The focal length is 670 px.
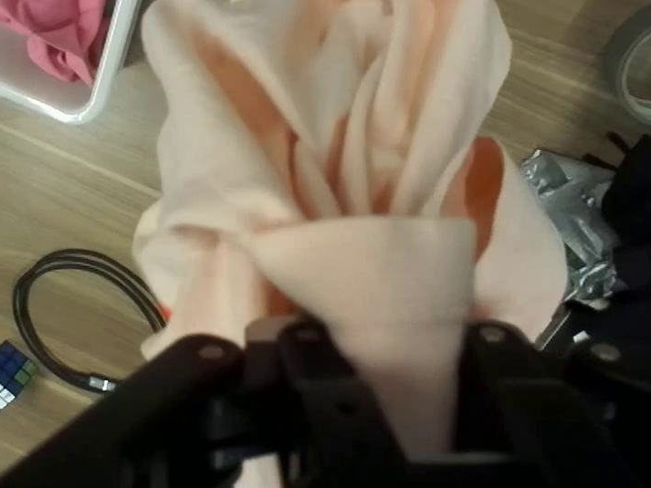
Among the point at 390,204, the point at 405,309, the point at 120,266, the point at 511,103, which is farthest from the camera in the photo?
the point at 120,266

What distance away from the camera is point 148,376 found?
0.118 metres

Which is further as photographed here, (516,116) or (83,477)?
(516,116)

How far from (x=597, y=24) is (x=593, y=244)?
7.13 inches

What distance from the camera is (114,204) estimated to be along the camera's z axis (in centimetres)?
71.8

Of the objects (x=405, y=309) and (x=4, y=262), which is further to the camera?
(x=4, y=262)

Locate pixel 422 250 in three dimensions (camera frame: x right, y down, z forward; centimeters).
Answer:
(2.0, 0.1, 14.7)

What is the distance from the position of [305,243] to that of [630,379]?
0.213ft

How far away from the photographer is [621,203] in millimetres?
583

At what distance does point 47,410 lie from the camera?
100mm

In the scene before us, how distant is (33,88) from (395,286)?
0.515 meters

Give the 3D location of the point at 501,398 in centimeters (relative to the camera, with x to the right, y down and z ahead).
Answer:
(2.8, 2.4, 11.2)

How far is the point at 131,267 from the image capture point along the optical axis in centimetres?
75.9

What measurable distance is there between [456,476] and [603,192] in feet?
1.854

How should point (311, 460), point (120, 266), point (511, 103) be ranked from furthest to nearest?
1. point (120, 266)
2. point (511, 103)
3. point (311, 460)

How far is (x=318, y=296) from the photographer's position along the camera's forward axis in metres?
0.143

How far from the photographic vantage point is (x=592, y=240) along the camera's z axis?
603mm

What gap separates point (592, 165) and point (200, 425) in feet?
1.895

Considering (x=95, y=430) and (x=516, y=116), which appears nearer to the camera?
(x=95, y=430)

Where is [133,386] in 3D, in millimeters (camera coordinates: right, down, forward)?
(-34, 25, 116)

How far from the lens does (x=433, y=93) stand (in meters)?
0.164

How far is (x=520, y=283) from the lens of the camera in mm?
168
